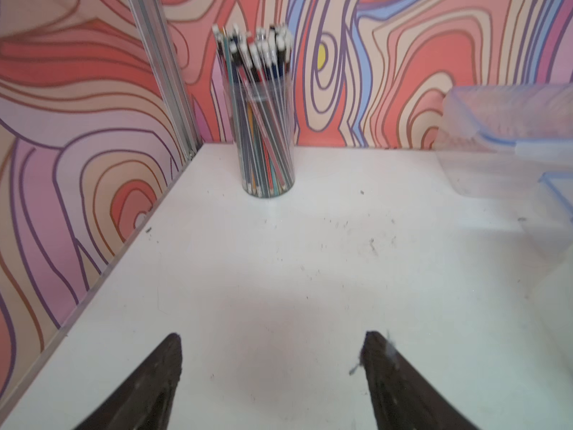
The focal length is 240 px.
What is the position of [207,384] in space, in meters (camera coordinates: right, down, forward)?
(-0.067, 0.134, 0.200)

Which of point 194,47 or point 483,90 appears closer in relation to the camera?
point 483,90

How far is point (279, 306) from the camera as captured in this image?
244 millimetres

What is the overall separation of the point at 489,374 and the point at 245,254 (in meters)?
0.238

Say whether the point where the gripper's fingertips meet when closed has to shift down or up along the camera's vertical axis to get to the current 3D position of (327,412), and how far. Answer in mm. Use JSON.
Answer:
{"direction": "down", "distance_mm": 91}

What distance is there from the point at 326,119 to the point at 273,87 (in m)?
0.213

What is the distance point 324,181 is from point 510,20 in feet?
1.017

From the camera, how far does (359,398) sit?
0.629 ft

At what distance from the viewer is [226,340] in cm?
22.4

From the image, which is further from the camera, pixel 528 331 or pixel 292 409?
pixel 528 331

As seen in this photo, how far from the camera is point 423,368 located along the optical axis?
0.204m

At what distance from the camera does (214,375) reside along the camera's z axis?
205 millimetres

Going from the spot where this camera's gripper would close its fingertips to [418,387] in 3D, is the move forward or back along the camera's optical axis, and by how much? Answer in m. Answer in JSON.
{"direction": "back", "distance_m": 0.025}

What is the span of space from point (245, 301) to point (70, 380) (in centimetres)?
16.6

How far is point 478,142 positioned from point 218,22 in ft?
1.307

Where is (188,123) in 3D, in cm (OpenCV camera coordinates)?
(-19.6, -17.1, 46.6)

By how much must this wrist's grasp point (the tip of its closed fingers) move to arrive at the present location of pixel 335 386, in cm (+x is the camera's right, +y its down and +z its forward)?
(4.4, 8.0, 10.2)

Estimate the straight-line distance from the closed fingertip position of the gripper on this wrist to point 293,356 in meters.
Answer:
0.136

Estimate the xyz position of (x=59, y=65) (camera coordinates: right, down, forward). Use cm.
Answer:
(-25.0, -15.5, 24.7)

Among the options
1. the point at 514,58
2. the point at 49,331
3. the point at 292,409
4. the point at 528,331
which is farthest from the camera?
the point at 514,58

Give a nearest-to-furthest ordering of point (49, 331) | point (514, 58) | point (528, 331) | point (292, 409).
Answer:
point (292, 409) < point (528, 331) < point (49, 331) < point (514, 58)

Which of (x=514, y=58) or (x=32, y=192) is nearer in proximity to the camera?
(x=32, y=192)

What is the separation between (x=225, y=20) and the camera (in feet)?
1.211

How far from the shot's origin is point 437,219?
31.3cm

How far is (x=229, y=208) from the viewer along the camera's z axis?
345mm

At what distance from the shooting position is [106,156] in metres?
0.321

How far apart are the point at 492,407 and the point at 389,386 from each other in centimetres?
17.8
